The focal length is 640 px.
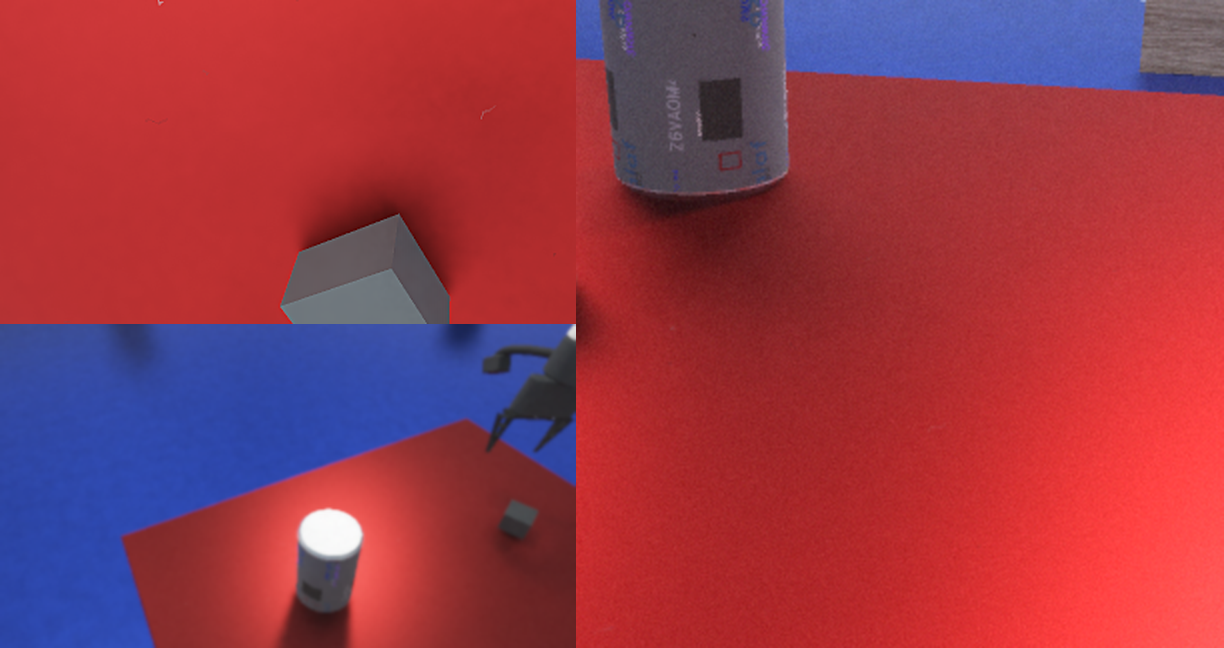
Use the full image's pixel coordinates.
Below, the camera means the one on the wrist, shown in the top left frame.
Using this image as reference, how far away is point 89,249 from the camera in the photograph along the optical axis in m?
0.248

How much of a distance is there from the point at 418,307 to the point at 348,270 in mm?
24

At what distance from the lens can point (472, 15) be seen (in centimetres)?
17.4

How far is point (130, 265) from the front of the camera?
247 millimetres

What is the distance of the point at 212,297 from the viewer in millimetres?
246

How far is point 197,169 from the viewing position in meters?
0.218

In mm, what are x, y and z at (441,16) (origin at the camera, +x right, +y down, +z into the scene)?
(42, -39, 176)

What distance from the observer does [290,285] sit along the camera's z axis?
209mm

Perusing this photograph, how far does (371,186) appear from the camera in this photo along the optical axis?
0.206 meters

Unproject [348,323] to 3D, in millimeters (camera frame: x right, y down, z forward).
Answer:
(19, 50, 198)

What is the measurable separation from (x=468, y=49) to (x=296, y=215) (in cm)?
7.9

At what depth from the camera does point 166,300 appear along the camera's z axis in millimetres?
252
